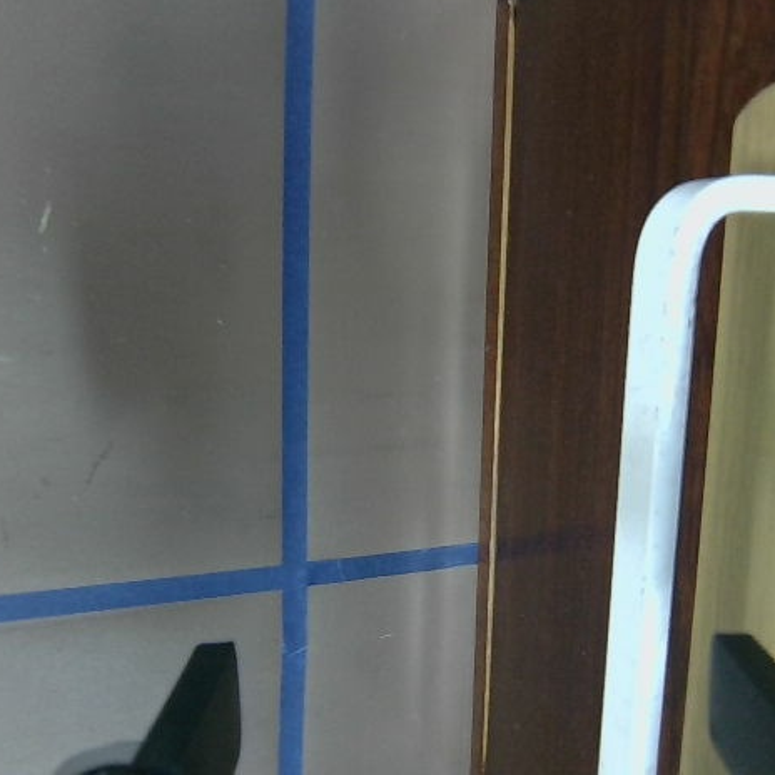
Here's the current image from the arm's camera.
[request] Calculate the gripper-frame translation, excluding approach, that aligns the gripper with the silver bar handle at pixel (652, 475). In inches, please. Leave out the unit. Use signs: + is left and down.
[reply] [-1.5, -1.4]
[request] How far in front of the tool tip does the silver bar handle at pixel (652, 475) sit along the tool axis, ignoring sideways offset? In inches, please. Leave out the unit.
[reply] 0.3
